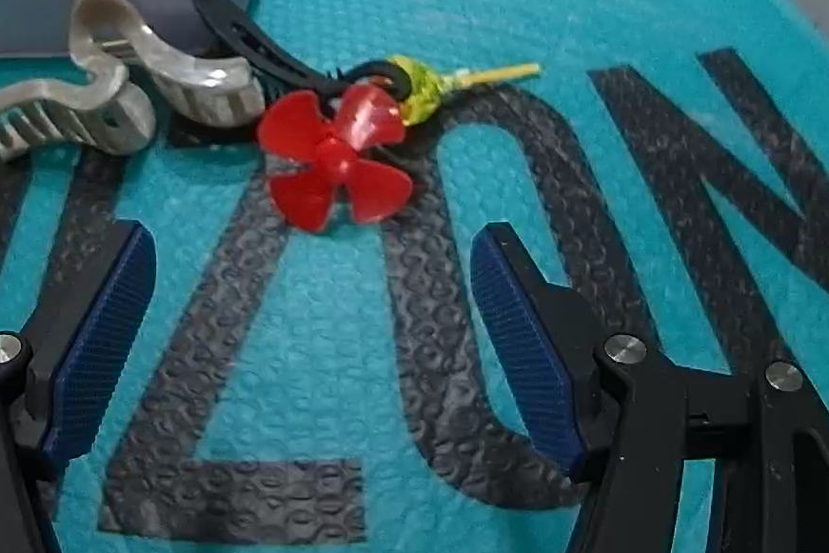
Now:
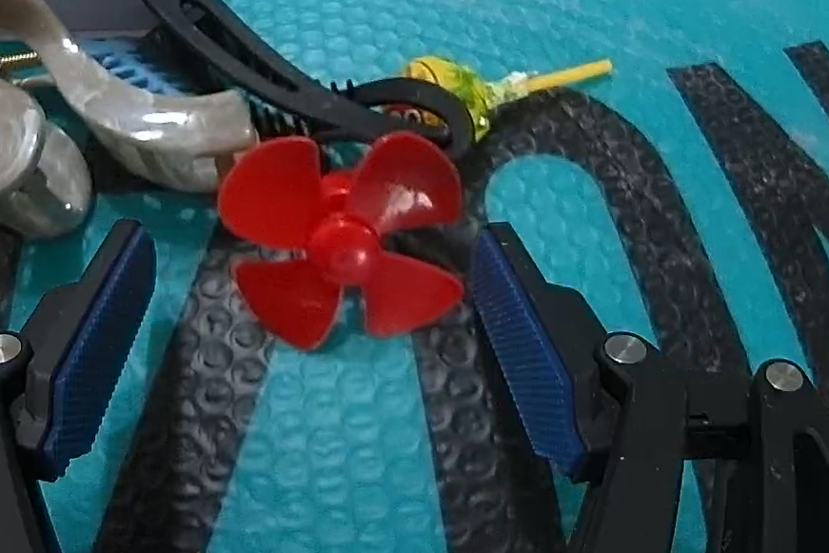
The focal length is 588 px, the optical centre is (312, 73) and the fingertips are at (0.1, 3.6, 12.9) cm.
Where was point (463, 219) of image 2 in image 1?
[418, 159]
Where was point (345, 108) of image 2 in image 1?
[335, 86]
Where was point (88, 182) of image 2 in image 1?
[153, 121]
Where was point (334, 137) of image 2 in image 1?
[327, 97]
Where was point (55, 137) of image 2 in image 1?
[135, 92]
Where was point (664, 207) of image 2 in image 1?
[569, 158]
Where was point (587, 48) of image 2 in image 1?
[524, 57]
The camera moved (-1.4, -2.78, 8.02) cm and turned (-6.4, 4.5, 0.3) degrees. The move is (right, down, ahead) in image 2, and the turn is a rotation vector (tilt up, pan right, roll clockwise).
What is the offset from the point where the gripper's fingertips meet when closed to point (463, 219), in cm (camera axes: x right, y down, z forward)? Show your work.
In image 1: (418, 159)
Lens distortion: small
With the camera's turn undone = (418, 159) rotated by (6.4, -4.5, -0.3) degrees = (370, 92)
Disparity in y = 92 - 219 = -127 px
Pixels from centre = 92 - 73 = 19 px
Depth = (focal length * move down - pixels from centre * move ahead) / disparity = (588 * (-2.78) - 19 * 8.02) / (-127) = (-1634.64 - 152.38) / (-127) = -1787.02 / (-127) = 14.1 cm
Right of the camera ~ 3.8 cm
Down from the camera ~ 3.6 cm
Offset = (right, down, depth) - fingertips = (3.8, 3.6, 14.1) - (0.1, 3.6, 12.9) = (3.7, 0.0, 1.2) cm
Between the fingers? maybe
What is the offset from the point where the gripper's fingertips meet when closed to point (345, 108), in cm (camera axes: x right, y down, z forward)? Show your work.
In image 1: (335, 86)
Lens distortion: small
With the camera's turn undone = (335, 86) rotated by (6.4, -4.5, -0.3) degrees = (289, 20)
Disparity in y = 20 - 108 = -88 px
Pixels from centre = 20 - 73 = -53 px
Depth = (focal length * move down - pixels from centre * move ahead) / disparity = (588 * (-2.78) - (-53) * 8.02) / (-88) = (-1634.64 - (-425.06)) / (-88) = -1209.58 / (-88) = 13.7 cm
Right of the camera = (x - centre x) * depth / focal length = (345 - 312) * 13.7 / 588 = 0.8 cm
Down from the camera = (y - centre y) * depth / focal length = (108 - 73) * 13.7 / 588 = 0.8 cm
Offset = (right, down, depth) - fingertips = (0.8, 0.8, 13.7) - (0.1, 3.6, 12.9) = (0.7, -2.8, 0.8) cm
Between the fingers? no
